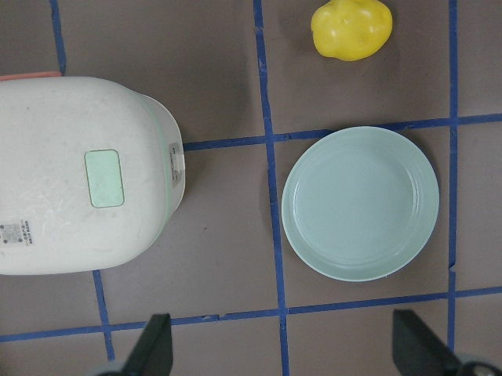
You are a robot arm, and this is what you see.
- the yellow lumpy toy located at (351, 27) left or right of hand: Right.
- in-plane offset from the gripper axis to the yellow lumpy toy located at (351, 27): 9.7 centimeters right and 21.3 centimeters up.
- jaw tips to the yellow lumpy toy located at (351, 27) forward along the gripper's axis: 26.1 centimeters.
